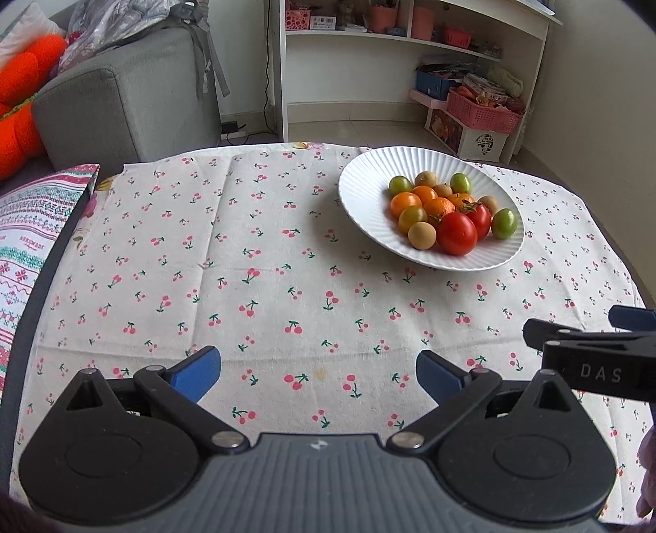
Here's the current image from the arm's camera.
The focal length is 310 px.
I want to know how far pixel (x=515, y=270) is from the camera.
approx. 11.3 inches
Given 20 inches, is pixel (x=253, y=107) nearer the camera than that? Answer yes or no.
no
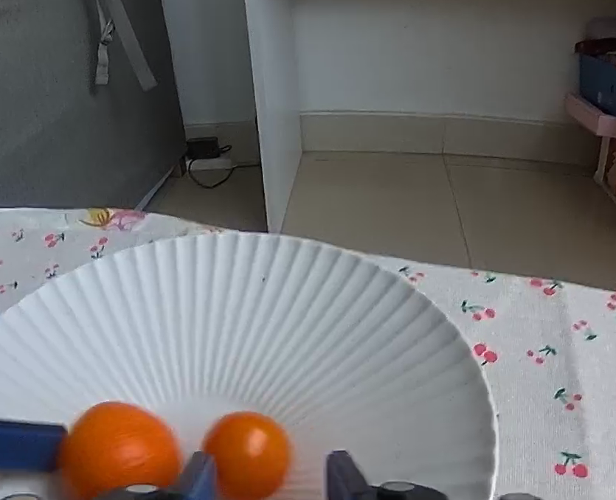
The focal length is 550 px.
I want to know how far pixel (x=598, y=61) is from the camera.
approx. 38.1 inches
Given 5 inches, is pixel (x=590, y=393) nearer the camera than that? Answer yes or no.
no
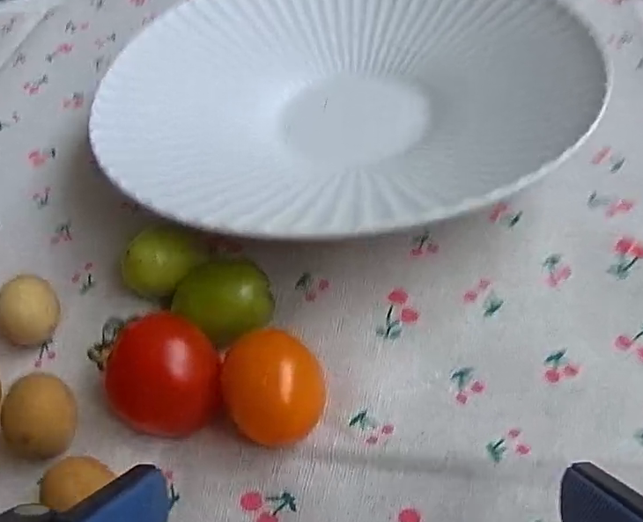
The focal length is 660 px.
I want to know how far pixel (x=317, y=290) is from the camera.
approx. 9.0 inches
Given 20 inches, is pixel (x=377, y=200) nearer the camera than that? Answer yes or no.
yes
